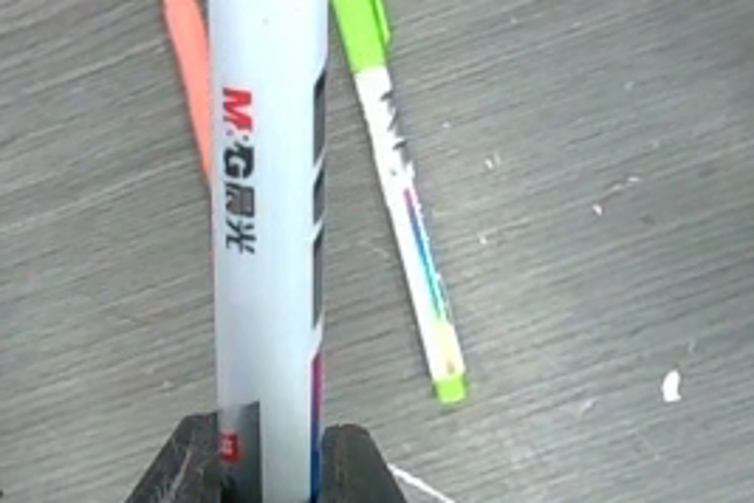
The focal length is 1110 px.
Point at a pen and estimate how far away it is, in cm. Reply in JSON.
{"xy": [266, 52], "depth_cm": 9.7}
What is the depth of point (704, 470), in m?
0.329
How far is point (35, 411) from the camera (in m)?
0.344
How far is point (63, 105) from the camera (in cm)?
33.5
